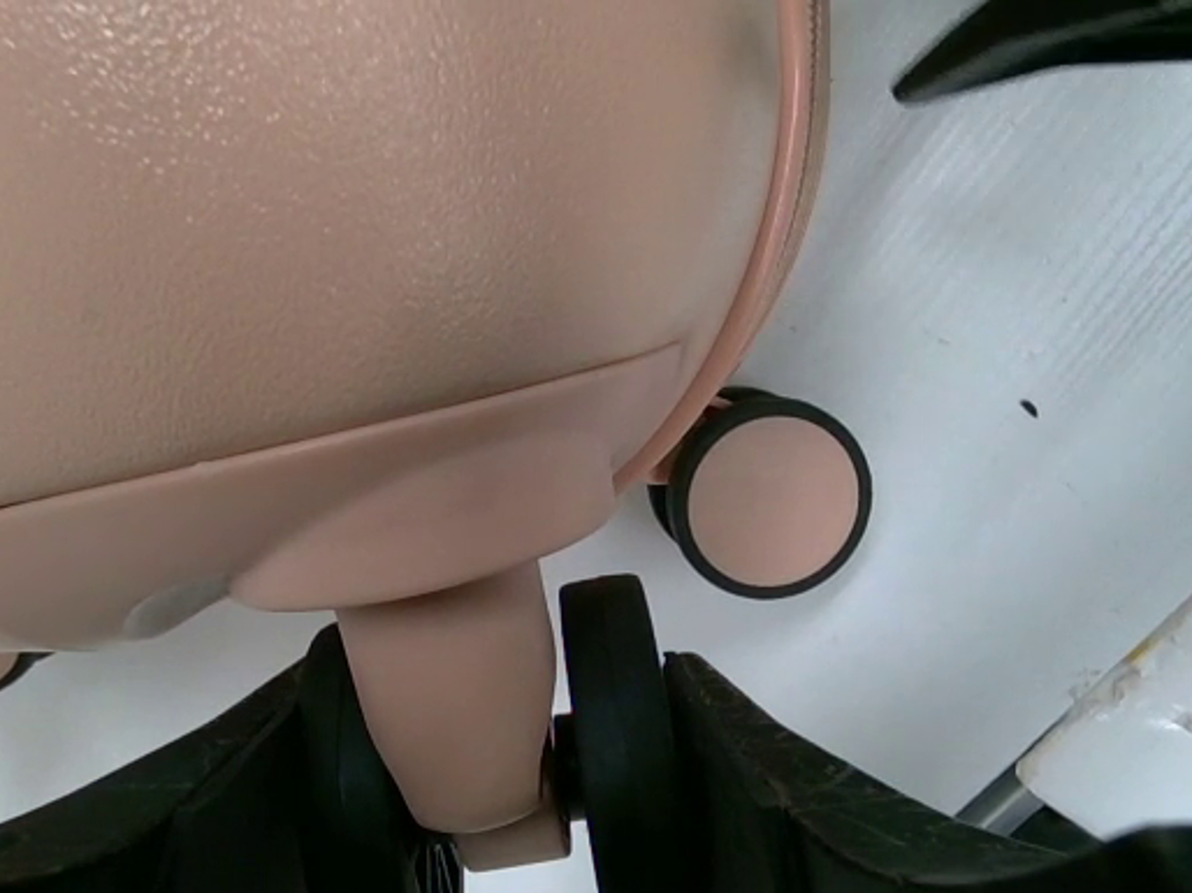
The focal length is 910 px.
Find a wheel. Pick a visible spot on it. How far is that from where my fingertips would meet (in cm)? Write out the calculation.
Where the fingertips would meet: at (504, 668), depth ~ 14.9 cm
Wheel: at (608, 768), depth ~ 11.6 cm
Forward = object depth - fingertip depth = 11.6 - 14.9 = -3.3 cm
Right of the fingertips ~ 1.5 cm
Down from the fingertips ~ 0.9 cm
Distance = sqrt(forward**2 + right**2 + down**2) = sqrt((-3.3)**2 + 1.5**2 + 0.9**2) = 3.7 cm
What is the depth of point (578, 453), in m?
0.103
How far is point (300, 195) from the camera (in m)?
0.083
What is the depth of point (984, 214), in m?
0.253
